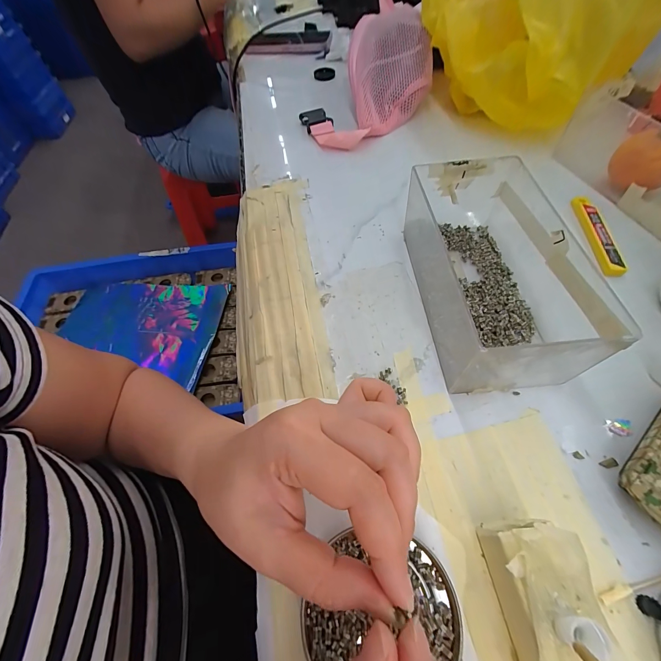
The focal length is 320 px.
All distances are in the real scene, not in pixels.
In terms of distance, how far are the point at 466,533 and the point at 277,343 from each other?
0.176 m

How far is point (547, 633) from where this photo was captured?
139 mm

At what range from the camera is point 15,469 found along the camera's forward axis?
15.8cm

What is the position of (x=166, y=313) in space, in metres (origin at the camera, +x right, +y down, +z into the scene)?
(-0.329, -0.034, 0.633)

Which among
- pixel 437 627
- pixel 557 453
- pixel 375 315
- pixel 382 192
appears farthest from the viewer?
pixel 382 192

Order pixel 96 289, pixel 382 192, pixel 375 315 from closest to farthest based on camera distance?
pixel 375 315, pixel 382 192, pixel 96 289

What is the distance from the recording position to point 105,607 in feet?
0.567

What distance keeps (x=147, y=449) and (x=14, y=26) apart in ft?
8.626

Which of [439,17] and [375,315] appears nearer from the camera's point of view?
[375,315]

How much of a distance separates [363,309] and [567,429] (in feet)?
0.555

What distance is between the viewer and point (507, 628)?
163 mm

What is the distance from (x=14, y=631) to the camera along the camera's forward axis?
137 millimetres

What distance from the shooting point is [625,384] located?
0.750 ft

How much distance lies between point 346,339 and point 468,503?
0.140m

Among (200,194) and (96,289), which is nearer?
(96,289)

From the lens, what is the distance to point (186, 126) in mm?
786

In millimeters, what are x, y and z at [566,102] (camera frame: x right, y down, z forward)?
(256, -247, 341)

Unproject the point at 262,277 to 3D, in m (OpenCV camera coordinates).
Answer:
(-0.063, -0.048, 0.291)

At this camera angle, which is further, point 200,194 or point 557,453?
point 200,194

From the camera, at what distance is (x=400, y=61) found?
0.433m

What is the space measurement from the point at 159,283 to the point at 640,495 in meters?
0.759

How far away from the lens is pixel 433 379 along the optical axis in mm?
239

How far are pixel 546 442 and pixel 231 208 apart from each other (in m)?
1.417
